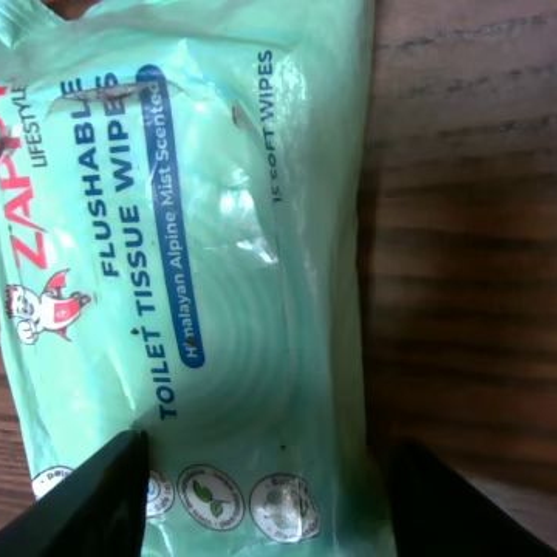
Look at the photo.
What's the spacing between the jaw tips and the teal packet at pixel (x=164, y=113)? The gap between the jaw tips and the teal packet at pixel (x=164, y=113) is about 64 millimeters.
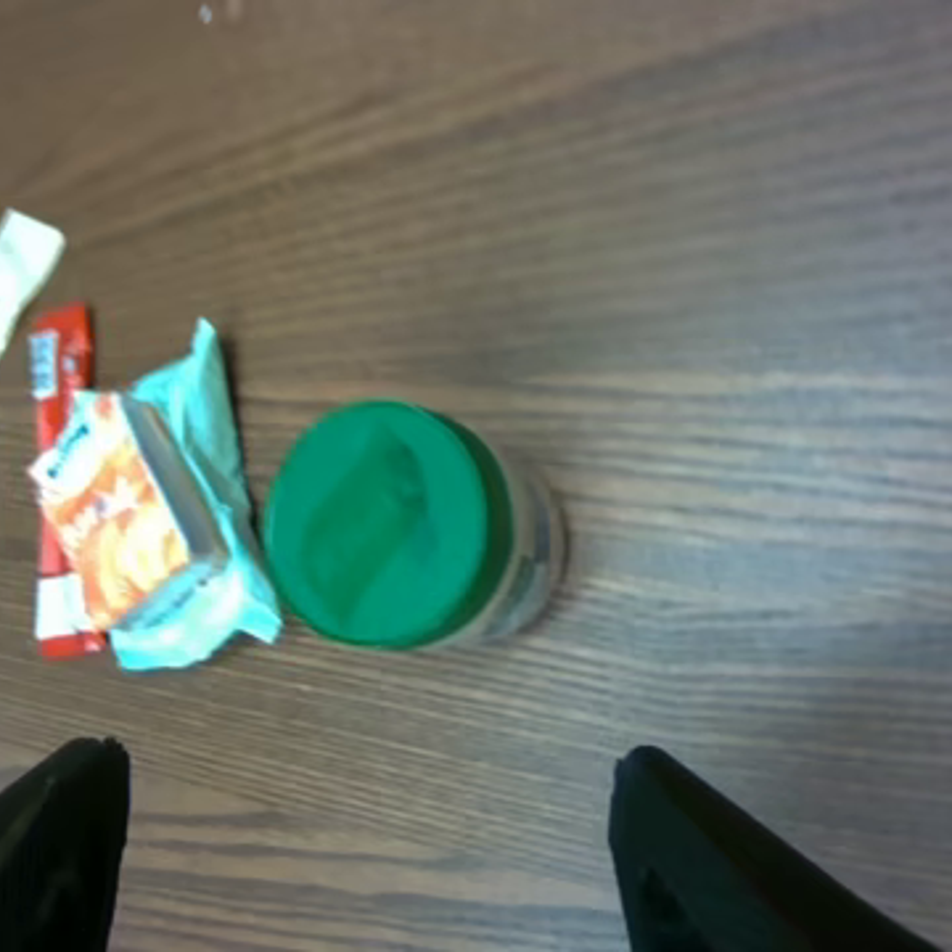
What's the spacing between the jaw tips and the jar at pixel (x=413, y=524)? The gap between the jaw tips and the jar at pixel (x=413, y=524) is about 127 millimeters.
